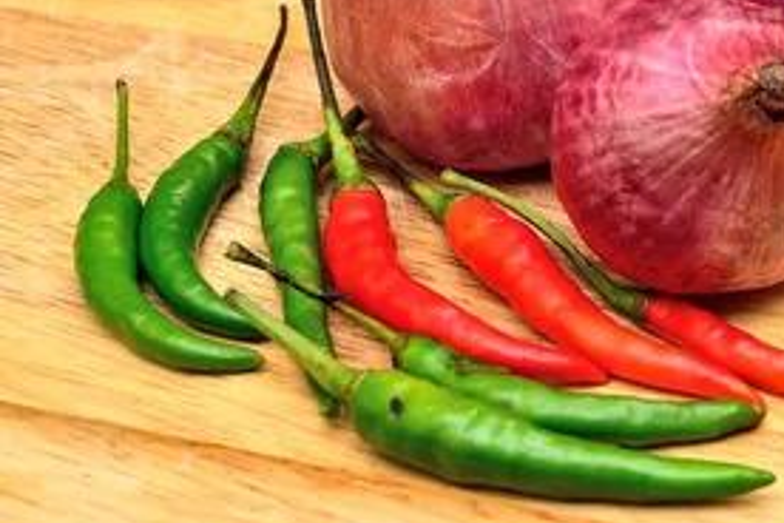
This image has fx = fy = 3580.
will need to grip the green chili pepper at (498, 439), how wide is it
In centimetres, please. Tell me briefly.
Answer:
Roughly 1.0 cm.
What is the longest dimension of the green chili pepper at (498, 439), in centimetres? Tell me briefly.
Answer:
8.0 cm or so.
